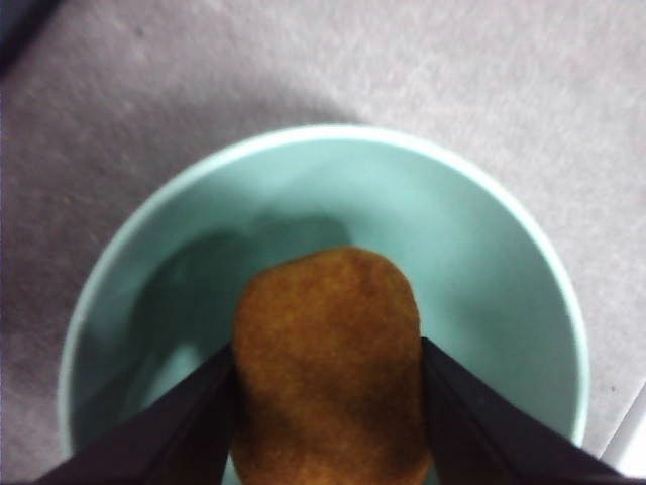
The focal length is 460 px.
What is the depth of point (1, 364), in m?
0.146
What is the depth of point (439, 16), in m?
0.169
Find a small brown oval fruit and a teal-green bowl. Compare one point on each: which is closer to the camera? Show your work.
Small brown oval fruit: pixel (328, 348), depth ≈ 10.0 cm
Teal-green bowl: pixel (286, 194), depth ≈ 13.7 cm
Depths: 10.0 < 13.7
Closer: small brown oval fruit
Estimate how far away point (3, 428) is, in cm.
14.6
